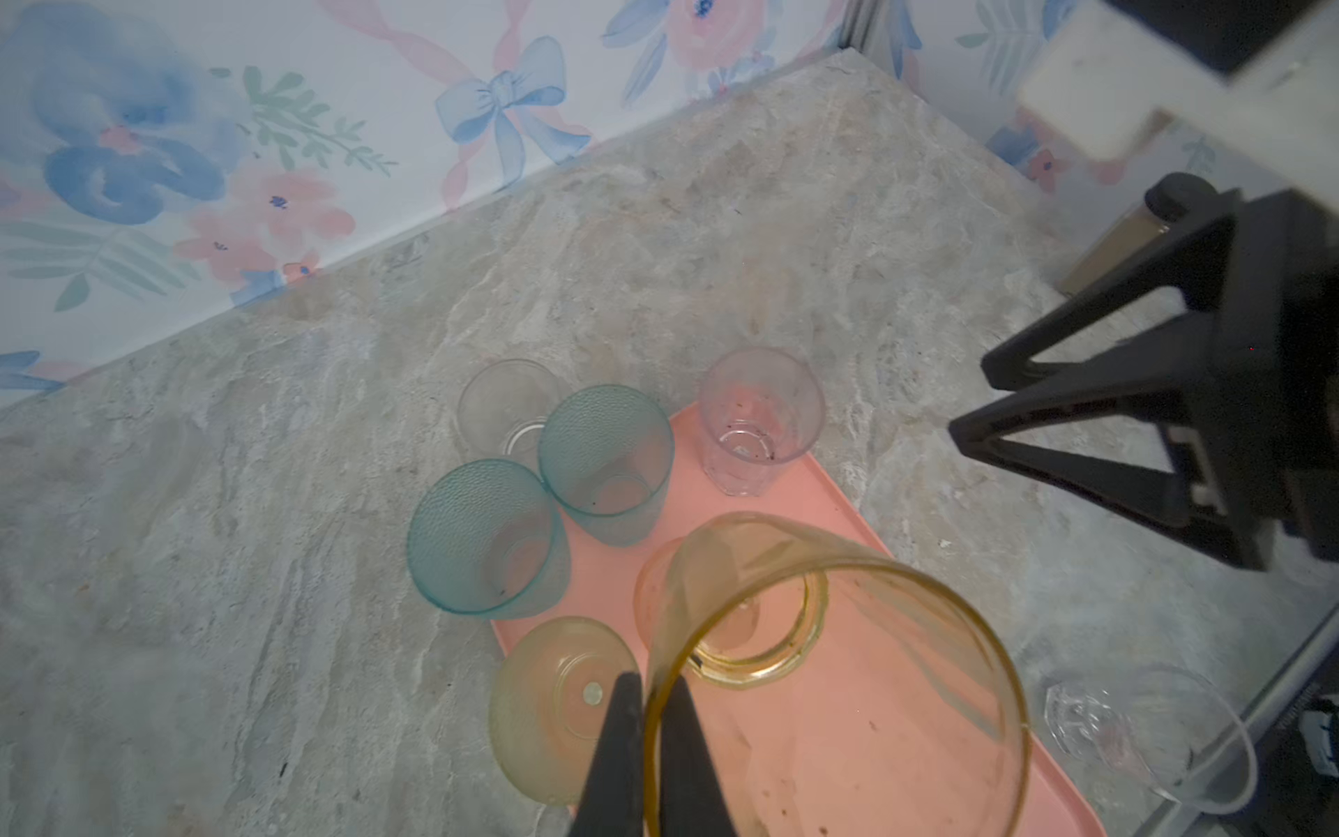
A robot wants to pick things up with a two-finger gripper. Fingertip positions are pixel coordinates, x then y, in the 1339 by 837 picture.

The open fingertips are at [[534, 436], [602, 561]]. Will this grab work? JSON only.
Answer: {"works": true}

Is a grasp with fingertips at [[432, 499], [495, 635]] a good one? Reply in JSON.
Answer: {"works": false, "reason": "off_balance"}

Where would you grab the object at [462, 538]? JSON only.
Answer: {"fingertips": [[525, 453], [591, 561]]}

